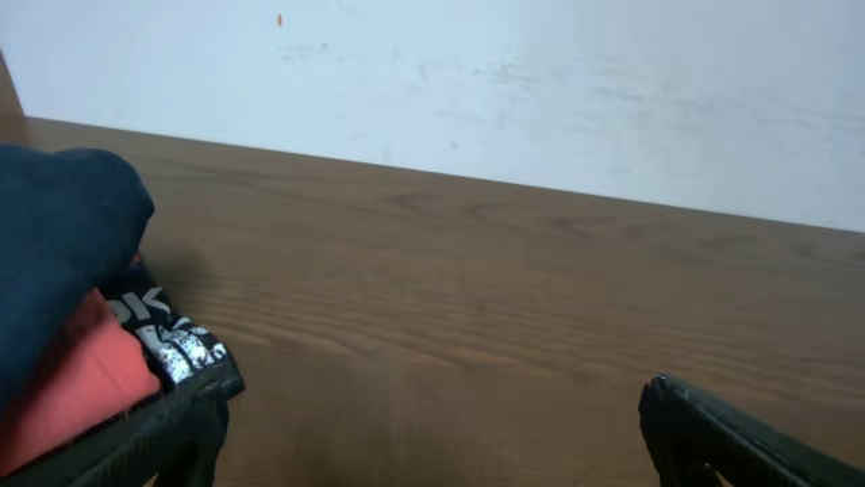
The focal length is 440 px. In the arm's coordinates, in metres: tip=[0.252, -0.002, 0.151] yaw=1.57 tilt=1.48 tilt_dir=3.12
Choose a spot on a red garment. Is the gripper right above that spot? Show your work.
Red garment: pixel (91, 380)
Where the gripper would land: below the picture
Gap right in the picture ≈ -0.155 m
Gap up in the picture ≈ 0.086 m
Picture right, in the arm's axes = (cos(yaw), sin(yaw)) = (cos(1.57), sin(1.57)) = (0.001, 1.000)
Picture up, in the arm's axes = (-sin(yaw), cos(yaw)) = (-1.000, 0.001)
Move = gap right × picture right + gap up × picture up = -0.155 × (0.001, 1.000) + 0.086 × (-1.000, 0.001) = (-0.086, -0.155) m
New position = tip + move = (0.252, -0.002) + (-0.086, -0.155) = (0.166, -0.157) m
Length of the move = √((-0.086)² + (-0.155)²) = 0.177 m
Lined up (within 0.02 m)? 0.177 ≥ 0.02, so no
